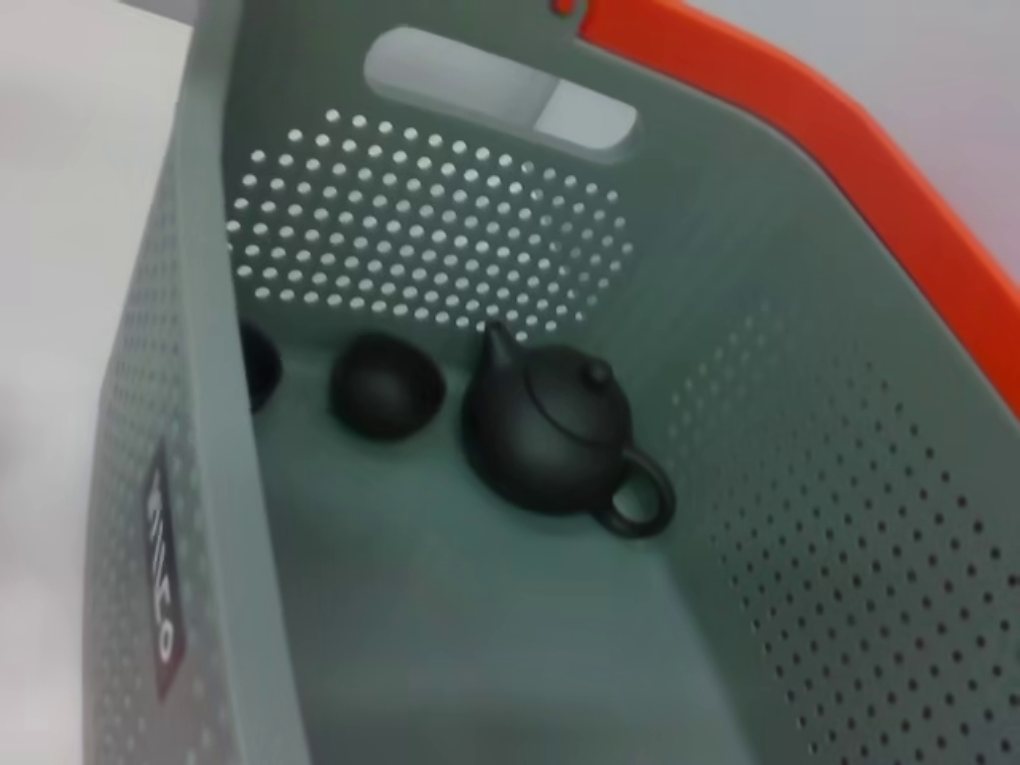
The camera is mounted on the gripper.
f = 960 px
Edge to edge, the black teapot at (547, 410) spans 89 mm.
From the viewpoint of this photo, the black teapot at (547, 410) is 397 mm away.
